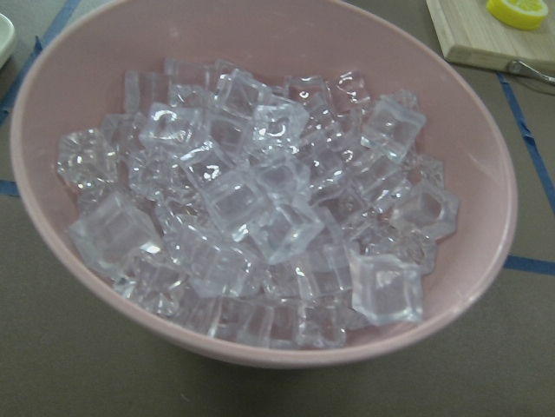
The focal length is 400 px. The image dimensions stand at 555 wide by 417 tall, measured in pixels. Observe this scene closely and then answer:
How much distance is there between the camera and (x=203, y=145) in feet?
0.646

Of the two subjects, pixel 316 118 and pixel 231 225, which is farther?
pixel 316 118

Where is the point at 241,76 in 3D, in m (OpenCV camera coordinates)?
(-0.019, -0.070, 0.210)

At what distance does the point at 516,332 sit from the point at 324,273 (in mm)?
148

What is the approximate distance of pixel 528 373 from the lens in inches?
8.89

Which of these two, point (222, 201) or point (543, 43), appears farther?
point (543, 43)

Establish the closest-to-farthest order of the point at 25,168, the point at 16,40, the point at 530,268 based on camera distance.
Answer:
the point at 25,168
the point at 530,268
the point at 16,40

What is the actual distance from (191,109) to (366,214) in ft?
0.342

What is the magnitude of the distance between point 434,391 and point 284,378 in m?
0.081

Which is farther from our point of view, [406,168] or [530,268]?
[530,268]

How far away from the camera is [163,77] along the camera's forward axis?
0.217 m

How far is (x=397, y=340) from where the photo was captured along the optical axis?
12.2 cm

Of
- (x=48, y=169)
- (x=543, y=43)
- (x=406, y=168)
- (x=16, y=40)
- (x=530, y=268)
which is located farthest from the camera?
(x=543, y=43)

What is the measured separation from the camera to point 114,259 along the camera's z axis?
14.9 cm

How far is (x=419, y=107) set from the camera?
0.218m

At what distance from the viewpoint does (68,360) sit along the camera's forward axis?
0.628ft

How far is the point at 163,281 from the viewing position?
15.2 centimetres

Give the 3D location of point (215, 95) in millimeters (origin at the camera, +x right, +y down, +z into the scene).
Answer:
(-34, -63, 219)

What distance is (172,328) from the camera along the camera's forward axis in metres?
0.115

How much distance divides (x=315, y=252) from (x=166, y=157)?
0.083 m

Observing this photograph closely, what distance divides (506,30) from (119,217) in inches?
17.03

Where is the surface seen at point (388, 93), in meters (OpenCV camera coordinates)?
(0.062, -0.066, 0.227)

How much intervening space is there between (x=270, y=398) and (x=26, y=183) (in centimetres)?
14.3
